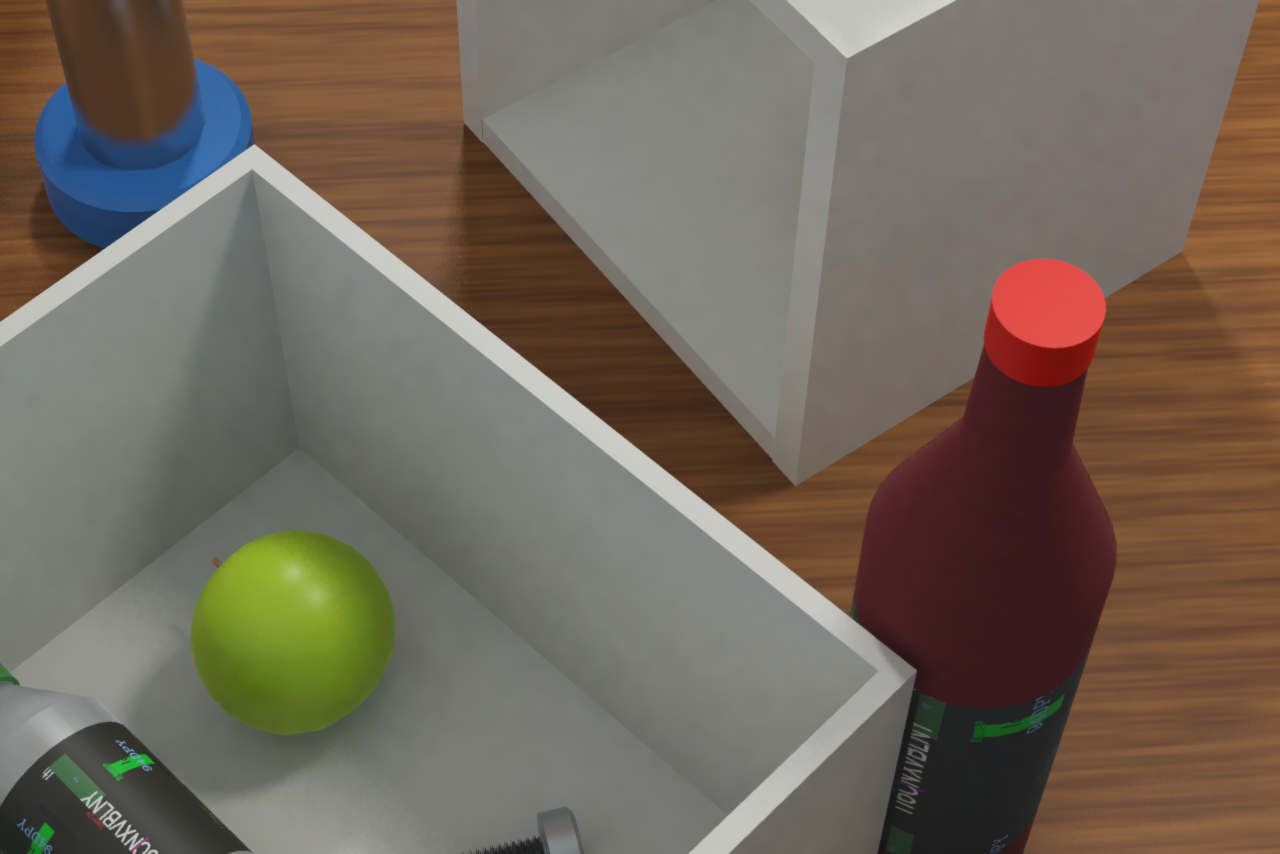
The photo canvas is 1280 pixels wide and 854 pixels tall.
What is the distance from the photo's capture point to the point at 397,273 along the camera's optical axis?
813mm

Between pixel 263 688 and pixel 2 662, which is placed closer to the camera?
pixel 263 688

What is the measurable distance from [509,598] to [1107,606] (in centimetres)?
23.2

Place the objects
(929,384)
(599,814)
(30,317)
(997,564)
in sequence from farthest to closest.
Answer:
(929,384), (599,814), (30,317), (997,564)

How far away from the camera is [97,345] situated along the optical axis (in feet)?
2.731

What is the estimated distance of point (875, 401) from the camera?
0.963m

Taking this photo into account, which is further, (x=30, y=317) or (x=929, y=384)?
(x=929, y=384)

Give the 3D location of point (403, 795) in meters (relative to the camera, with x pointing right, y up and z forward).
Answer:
(-0.086, -0.134, 0.886)

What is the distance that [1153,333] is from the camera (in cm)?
101.9

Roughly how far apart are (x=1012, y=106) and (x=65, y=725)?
0.392m

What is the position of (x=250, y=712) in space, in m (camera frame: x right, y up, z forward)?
(-0.137, -0.101, 0.860)

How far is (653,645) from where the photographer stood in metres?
0.838

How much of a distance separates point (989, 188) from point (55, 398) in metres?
0.343

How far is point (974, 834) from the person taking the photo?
815mm

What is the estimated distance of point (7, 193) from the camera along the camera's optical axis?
1054 mm

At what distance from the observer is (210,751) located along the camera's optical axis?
89.5 centimetres
